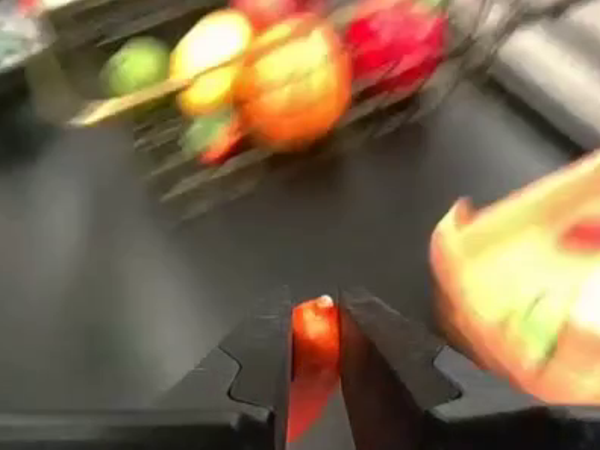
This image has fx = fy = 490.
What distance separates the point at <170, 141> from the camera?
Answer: It's about 35.3 centimeters away.
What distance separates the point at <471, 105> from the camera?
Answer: It's about 34.5 centimeters away.
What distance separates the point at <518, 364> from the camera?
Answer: It's about 19.8 centimeters away.
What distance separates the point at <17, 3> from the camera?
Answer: It's about 40.0 centimeters away.
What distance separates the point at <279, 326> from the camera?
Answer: It's about 8.3 centimeters away.
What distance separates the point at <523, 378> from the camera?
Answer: It's about 20.2 centimeters away.
